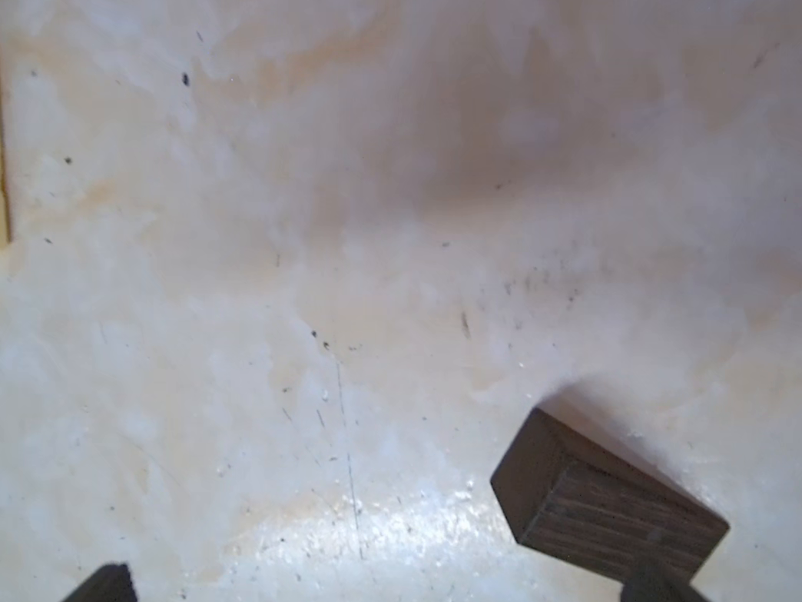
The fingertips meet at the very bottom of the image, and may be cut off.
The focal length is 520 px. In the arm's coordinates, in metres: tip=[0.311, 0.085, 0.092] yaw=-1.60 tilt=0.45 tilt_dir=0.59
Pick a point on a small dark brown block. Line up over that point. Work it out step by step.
Small dark brown block: at (585, 507)
Spot straight below the gripper: (433, 436)
Error right in the image ~ 0.045 m
Error up in the image ~ -0.008 m
Image right, in the arm's axes = (cos(yaw), sin(yaw)) = (cos(-1.60), sin(-1.60)) = (-0.029, -1.000)
Image up, in the arm's axes = (-sin(yaw), cos(yaw)) = (1.000, -0.029)
Move = error right * image right + error up * image up = 0.045 * (-0.029, -1.000) + (-0.008) * (1.000, -0.029) = (-0.009, -0.045) m
New position = tip + move = (0.311, 0.085) + (-0.009, -0.045) = (0.302, 0.040) m
Distance to move = sqrt((-0.009)**2 + (-0.045)**2) = 0.046 m
Lined up already (within 0.02 m)? 0.046 >= 0.02, so no
